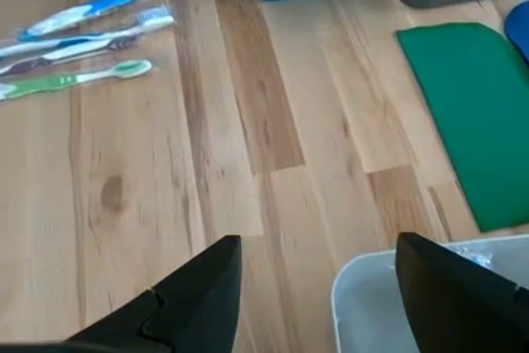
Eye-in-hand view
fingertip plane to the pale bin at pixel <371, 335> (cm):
13.5
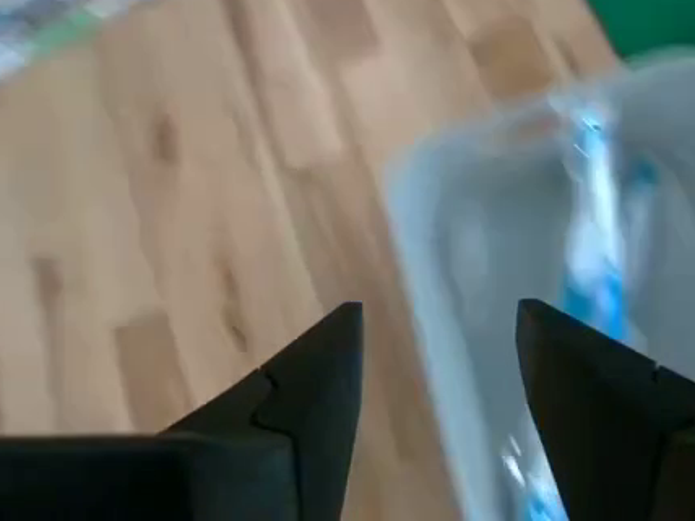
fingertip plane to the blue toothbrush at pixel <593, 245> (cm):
12.0
